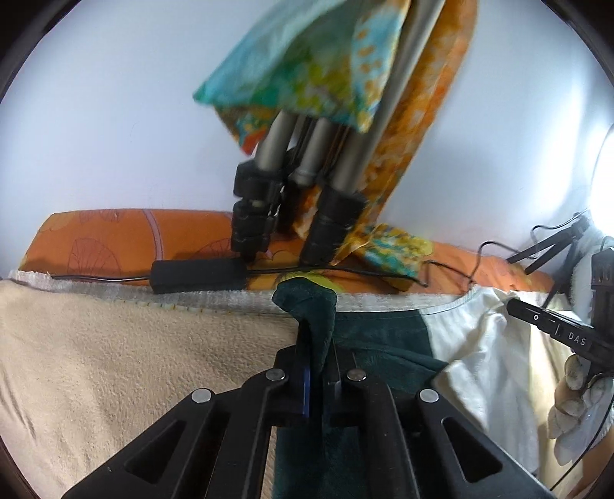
How far is point (349,382) from me, looking through this camera? -> Around 7.4 cm.
How far do you reckon point (243,321) is from point (143,260)? -> Around 9.2 cm.
From the camera, how far is point (297,194)? -> Around 16.9 cm.
Say the depth of point (143,260). -> Around 14.4 cm.
Tell which is farther away: point (309,350) or point (244,254). -> Point (244,254).
